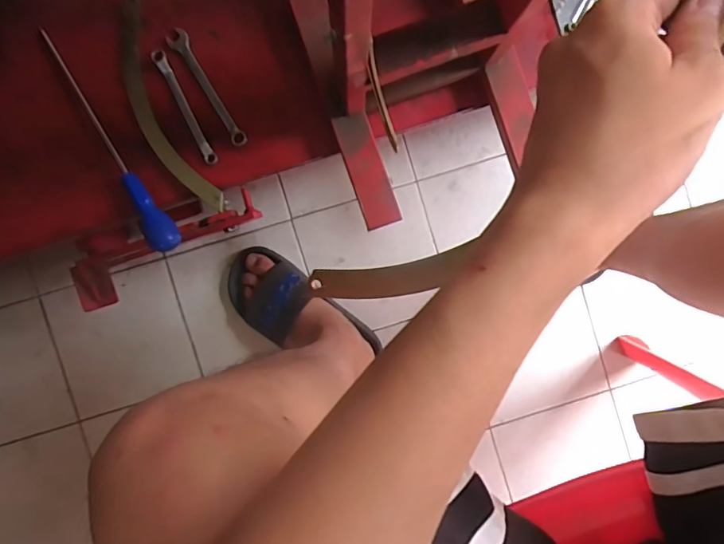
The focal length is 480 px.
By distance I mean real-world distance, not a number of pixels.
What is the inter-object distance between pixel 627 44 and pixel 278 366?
30.5 cm

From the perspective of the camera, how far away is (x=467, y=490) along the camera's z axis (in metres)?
0.347

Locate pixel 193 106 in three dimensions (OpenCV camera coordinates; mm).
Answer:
(-186, -182, 533)

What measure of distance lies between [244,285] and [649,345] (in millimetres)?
611

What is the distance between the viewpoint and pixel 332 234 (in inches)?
28.33

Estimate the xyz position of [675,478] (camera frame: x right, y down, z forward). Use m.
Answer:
(0.223, 0.147, 0.344)

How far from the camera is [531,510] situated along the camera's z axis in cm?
37.8

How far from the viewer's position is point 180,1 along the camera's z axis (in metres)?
0.524

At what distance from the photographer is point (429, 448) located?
0.544 ft

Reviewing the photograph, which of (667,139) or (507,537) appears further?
(507,537)

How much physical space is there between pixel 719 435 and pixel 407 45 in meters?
0.385

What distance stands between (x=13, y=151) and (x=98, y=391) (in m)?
0.372

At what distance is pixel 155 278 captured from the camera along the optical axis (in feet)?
2.290

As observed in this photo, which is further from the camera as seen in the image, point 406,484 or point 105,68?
point 105,68

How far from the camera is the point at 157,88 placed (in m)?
0.527

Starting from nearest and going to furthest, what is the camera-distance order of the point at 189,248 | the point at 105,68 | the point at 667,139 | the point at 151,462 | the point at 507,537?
the point at 667,139
the point at 151,462
the point at 507,537
the point at 105,68
the point at 189,248

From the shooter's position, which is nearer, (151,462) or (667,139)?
(667,139)

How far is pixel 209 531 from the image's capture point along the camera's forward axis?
20.5 centimetres

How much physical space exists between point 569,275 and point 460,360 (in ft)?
0.155

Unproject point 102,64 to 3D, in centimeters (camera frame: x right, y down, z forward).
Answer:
(-28.4, -22.6, 52.7)

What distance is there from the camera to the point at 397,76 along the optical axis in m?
0.436

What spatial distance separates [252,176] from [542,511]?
16.70 inches

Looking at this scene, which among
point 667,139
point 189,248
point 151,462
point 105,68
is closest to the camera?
point 667,139
